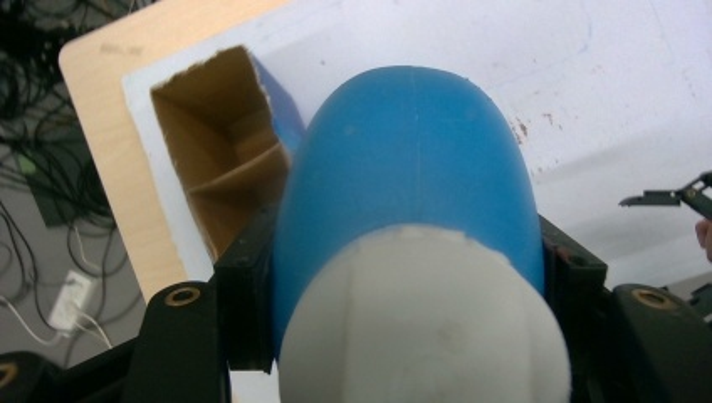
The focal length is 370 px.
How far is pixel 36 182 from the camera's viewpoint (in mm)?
1188

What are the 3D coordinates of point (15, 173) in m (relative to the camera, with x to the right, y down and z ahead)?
(-1.140, -0.096, 1.213)

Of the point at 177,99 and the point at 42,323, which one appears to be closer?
the point at 177,99

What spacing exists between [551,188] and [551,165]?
0.098ft

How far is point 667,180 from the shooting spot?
1.482ft

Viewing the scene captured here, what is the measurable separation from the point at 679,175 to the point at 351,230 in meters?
0.556

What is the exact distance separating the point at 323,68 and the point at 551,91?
29.3cm

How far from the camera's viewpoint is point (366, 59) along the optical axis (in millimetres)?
473

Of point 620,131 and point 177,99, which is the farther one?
point 620,131

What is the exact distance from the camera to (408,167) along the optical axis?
72 millimetres

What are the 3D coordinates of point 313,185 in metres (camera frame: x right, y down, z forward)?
(-0.009, -0.004, 0.077)

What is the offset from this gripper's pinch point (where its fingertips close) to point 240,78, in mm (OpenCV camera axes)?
(-126, -133, 254)

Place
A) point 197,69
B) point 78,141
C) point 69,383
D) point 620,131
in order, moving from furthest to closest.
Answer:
point 78,141
point 620,131
point 197,69
point 69,383

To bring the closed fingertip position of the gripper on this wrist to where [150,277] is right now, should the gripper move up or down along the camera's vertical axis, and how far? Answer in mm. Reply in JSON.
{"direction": "down", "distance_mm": 102}

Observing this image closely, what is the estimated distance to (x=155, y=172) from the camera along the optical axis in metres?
0.504

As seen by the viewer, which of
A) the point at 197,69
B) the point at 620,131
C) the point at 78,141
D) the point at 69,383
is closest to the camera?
the point at 69,383

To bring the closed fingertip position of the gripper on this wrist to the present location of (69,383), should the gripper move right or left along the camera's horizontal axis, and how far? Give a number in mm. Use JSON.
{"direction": "left", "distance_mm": 58}

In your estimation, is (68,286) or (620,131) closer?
(620,131)

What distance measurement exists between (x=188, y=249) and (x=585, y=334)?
0.517 metres

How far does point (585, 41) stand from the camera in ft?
1.482

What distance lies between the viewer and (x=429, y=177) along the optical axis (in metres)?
0.071

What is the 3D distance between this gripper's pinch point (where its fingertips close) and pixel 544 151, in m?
0.426

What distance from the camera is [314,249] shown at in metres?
0.072

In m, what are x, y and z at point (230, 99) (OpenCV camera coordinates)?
(-0.137, -0.112, 0.399)

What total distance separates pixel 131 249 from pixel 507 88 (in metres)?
0.563

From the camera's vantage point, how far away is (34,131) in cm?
116.9

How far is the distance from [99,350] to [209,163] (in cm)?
124.4
